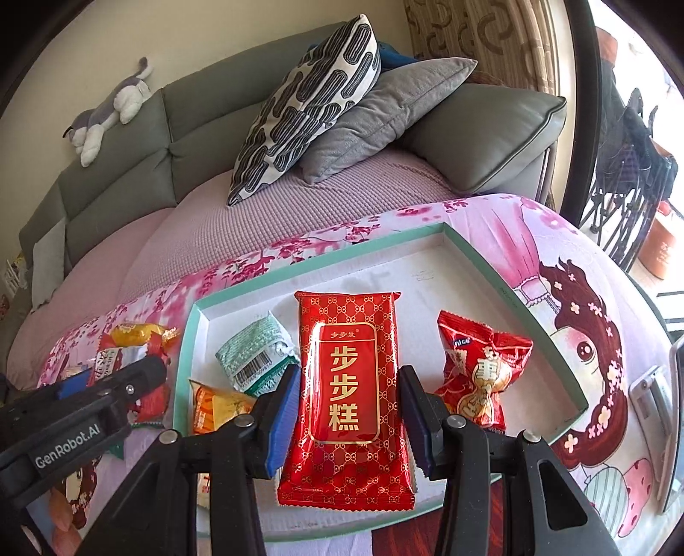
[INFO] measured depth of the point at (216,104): 65.7 cm
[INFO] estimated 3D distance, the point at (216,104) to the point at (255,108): 16.5 cm
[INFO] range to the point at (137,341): 22.2 cm
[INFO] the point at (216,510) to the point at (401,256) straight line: 26.8 cm
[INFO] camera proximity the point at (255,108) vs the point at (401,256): the point at (401,256)
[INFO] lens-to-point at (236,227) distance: 40.1 cm
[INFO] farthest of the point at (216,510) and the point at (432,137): the point at (432,137)
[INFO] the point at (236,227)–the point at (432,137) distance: 38.8 cm
